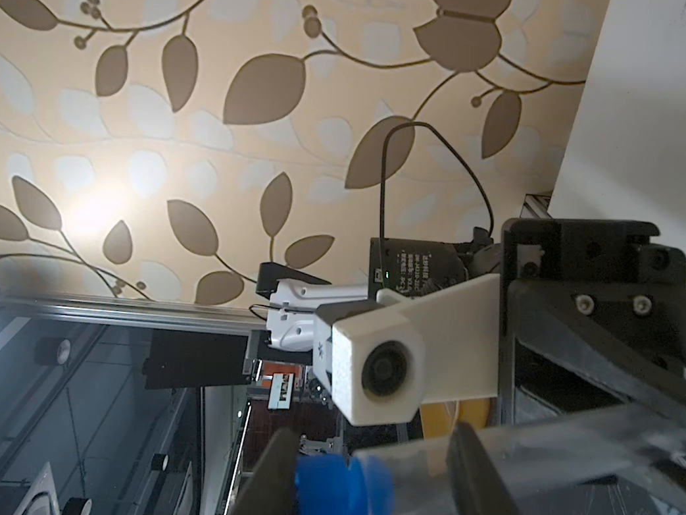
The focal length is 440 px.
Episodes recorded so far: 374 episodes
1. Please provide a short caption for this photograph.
Robotic equipment stands before a wall with a leaf pattern.
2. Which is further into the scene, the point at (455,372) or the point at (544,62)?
the point at (544,62)
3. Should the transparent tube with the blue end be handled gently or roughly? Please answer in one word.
Gently
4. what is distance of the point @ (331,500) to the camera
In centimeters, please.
9.2cm
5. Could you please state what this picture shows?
The picture shows black and white robotic equipment, a clear tube with a blue end near the gripper, and a beige surface decorated with brown and pale leaves.
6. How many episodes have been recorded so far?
374 episodes
